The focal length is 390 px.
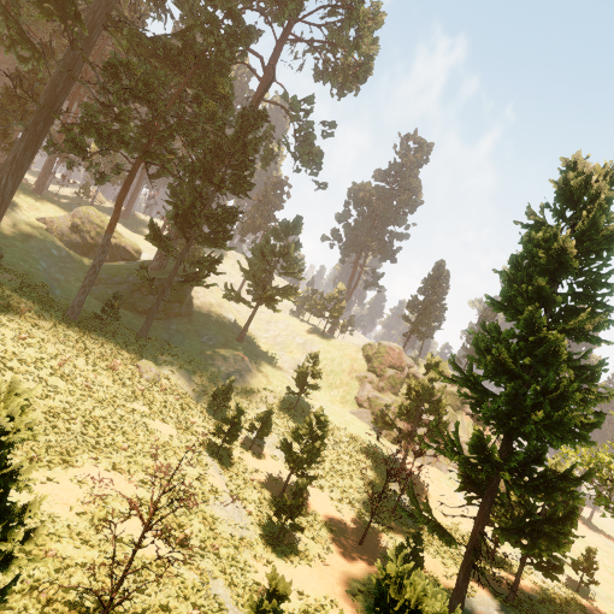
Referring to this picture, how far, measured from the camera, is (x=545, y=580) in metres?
27.0

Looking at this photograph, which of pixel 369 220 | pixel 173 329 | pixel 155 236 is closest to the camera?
pixel 155 236

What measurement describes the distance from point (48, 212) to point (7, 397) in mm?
51299

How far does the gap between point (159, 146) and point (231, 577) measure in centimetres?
3375

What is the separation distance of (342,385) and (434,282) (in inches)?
896

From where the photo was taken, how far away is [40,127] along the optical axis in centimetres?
3244

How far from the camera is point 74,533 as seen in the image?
42.9 feet

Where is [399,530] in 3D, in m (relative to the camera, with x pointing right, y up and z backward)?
(6.59, -15.94, -26.15)

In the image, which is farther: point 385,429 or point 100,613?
point 385,429

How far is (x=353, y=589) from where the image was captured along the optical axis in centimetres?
1837

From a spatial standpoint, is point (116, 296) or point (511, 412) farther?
point (116, 296)

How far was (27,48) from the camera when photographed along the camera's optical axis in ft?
104

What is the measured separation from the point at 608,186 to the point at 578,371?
347 inches

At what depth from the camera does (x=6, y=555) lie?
19.6 feet

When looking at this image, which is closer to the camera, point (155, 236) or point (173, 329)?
point (155, 236)

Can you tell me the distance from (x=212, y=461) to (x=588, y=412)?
19.4m

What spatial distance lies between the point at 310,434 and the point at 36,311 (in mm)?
20522

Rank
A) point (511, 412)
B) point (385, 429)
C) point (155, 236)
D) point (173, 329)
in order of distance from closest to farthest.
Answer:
point (511, 412)
point (155, 236)
point (173, 329)
point (385, 429)

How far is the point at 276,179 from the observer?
69.5m

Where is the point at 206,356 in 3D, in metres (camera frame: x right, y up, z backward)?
(-10.07, -5.21, -39.33)

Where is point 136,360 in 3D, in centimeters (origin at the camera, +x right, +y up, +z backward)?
(-1347, -439, -3121)

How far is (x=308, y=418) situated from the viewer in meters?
24.5

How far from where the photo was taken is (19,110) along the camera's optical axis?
4173 centimetres
